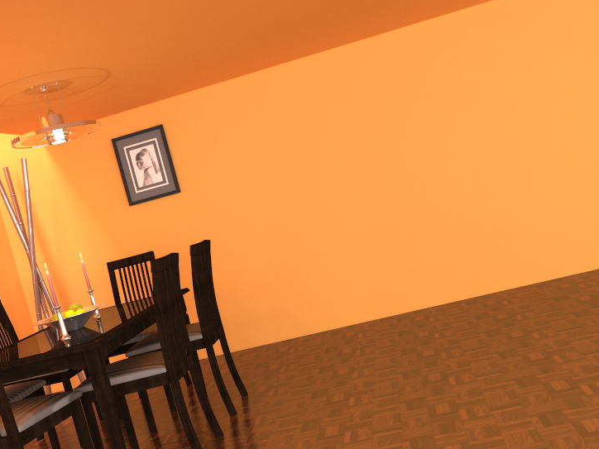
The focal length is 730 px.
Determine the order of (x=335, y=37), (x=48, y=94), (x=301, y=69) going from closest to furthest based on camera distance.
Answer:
(x=48, y=94) → (x=335, y=37) → (x=301, y=69)

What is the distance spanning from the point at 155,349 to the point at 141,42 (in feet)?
4.51

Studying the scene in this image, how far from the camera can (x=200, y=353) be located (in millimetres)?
4837

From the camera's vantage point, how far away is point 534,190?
14.9 feet

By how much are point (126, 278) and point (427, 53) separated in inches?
88.8

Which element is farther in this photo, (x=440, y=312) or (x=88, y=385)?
(x=440, y=312)

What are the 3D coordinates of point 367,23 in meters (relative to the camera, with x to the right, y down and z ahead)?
(0.38, -1.12, 4.14)

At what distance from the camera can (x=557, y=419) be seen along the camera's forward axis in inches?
93.1

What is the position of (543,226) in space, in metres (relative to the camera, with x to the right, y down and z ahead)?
(1.48, 0.01, 4.54)

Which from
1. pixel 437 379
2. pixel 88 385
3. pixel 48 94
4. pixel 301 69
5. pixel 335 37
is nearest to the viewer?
pixel 88 385

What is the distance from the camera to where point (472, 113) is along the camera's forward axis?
454cm

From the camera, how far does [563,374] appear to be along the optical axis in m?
2.78

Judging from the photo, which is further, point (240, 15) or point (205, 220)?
point (205, 220)

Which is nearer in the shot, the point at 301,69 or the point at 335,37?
the point at 335,37

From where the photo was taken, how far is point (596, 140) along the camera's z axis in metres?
4.48

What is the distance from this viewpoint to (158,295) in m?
2.74

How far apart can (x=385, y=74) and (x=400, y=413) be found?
7.99 ft

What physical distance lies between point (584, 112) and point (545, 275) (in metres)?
0.99

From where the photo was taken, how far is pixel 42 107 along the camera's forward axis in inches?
156

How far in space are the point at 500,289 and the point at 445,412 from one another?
2.06 m

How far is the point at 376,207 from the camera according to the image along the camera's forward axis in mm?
4642

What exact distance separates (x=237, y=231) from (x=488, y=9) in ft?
6.68

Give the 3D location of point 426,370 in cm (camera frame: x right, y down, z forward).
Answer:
(56, 65, 328)
